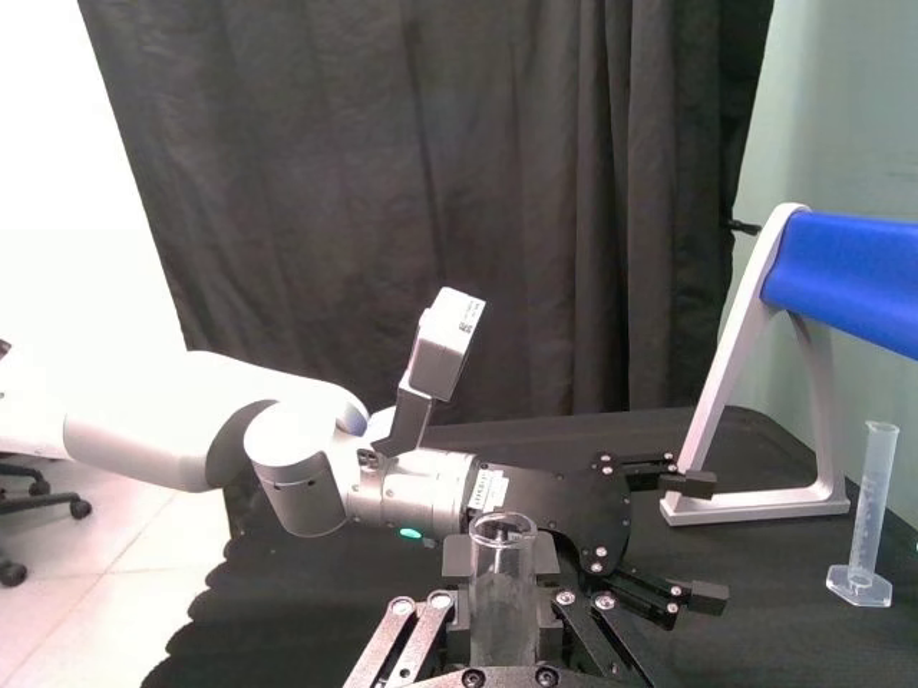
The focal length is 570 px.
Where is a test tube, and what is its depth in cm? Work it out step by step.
Position in the image: (502, 588)
Endpoints: (469, 589), (535, 589)
Size in pixels = 535 − 469 = 66 px
Actual size ≈ 1.7 cm
Depth = focal length × actual size ÷ size in pixels = 570 × 1.7 ÷ 66 = 14.7 cm
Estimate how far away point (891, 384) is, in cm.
84.7
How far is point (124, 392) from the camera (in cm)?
39.3
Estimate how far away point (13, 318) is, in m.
1.561
